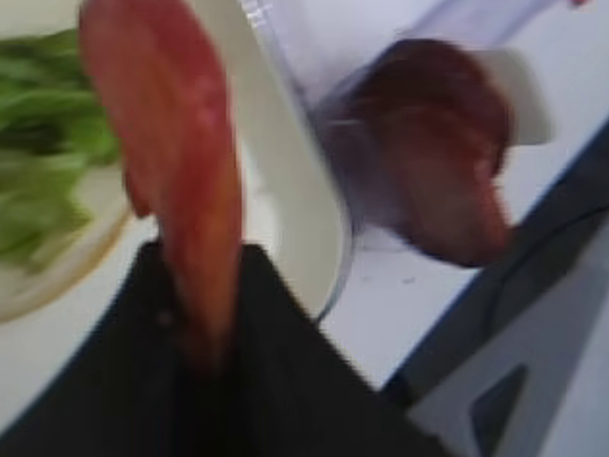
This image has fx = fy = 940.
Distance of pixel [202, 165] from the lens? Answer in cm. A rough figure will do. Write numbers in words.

ten centimetres

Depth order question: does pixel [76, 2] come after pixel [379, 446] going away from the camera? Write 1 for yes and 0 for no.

1

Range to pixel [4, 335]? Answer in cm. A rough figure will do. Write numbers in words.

twenty-six centimetres

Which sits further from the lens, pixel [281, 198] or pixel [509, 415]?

pixel [509, 415]

